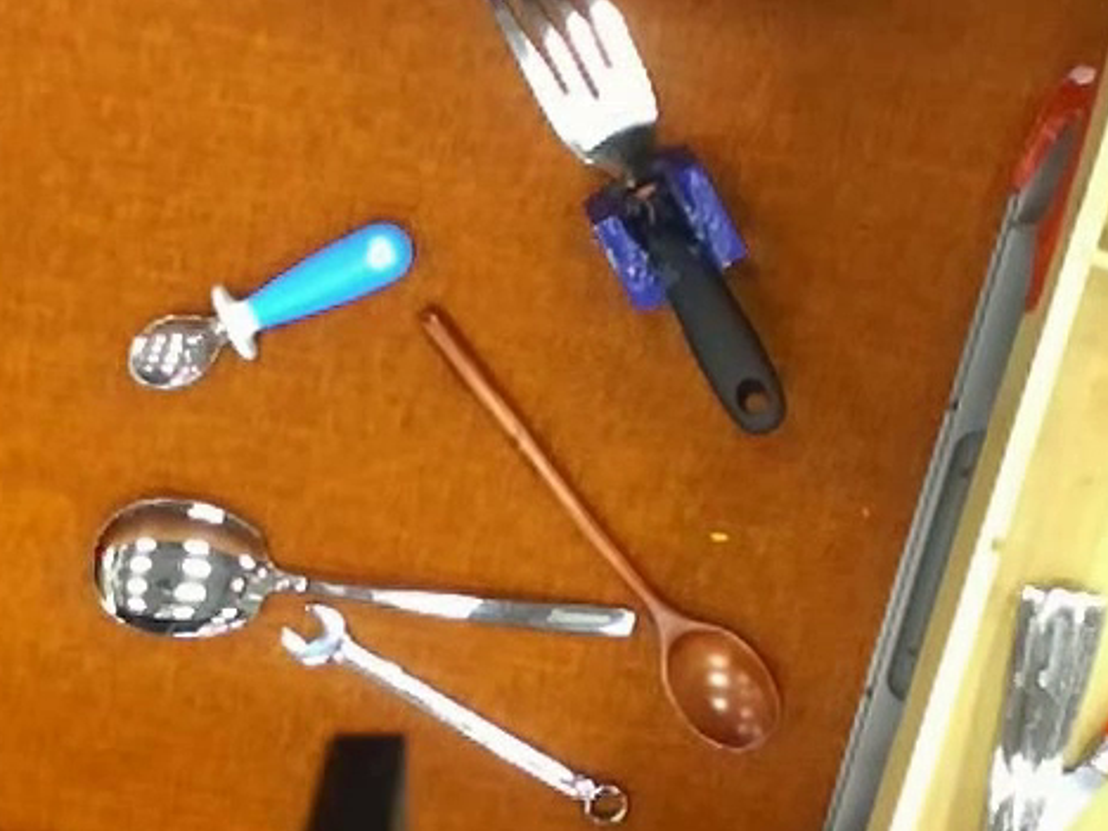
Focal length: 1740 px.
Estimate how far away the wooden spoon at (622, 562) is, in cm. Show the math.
Real size ≈ 23.6 cm
Opposite edges: (421, 311), (764, 740)
Size in the image = √((764 − 421)² + (740 − 311)²) = 549 px
Distance = focal length × real size ÷ size in the image = 1740 × 23.6 ÷ 549 = 74.8 cm
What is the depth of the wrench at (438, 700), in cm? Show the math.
Real size ≈ 15.8 cm
Opposite edges: (315, 634), (628, 803)
Size in the image = √((628 − 315)² + (803 − 634)²) = 356 px
Distance = focal length × real size ÷ size in the image = 1740 × 15.8 ÷ 356 = 77.2 cm
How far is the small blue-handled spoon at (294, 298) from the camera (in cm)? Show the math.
Real size ≈ 13.3 cm
Opposite edges: (128, 368), (412, 249)
Size in the image = √((412 − 128)² + (368 − 249)²) = 308 px
Distance = focal length × real size ÷ size in the image = 1740 × 13.3 ÷ 308 = 75.1 cm
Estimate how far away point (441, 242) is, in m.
0.725
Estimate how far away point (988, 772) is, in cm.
63.7
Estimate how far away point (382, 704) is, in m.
0.777
